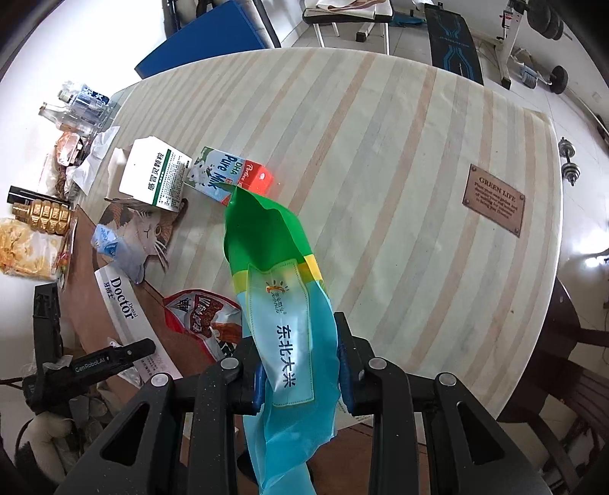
> Let me know the depth of point (481,138).
173 mm
> Please verify whether the lens is less than 41 mm from point (333,343).
no
> Is the distance from the camera to point (329,350) greater than the distance to point (206,214)?
no
> Estimate the distance between the camera and point (141,178).
203 mm
> Where along the depth axis is point (324,178), counting from the camera?
216 mm
> Roughly how far is point (329,350) from point (324,178) in the actual scene?
169 mm
> What's the camera depth reading for point (284,79)?
246 mm
> Work out how far point (206,214) is from point (333,343).
220 mm
